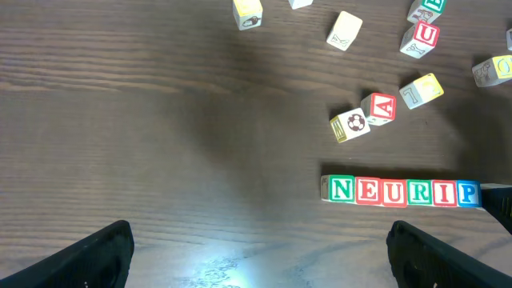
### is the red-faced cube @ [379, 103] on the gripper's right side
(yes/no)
yes

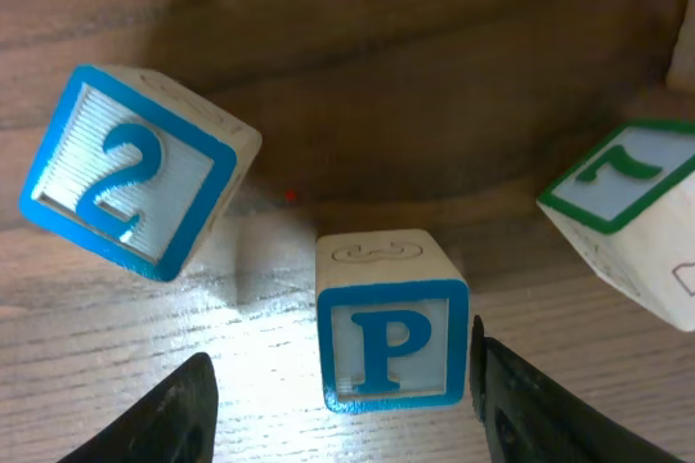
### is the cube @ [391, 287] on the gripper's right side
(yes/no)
yes

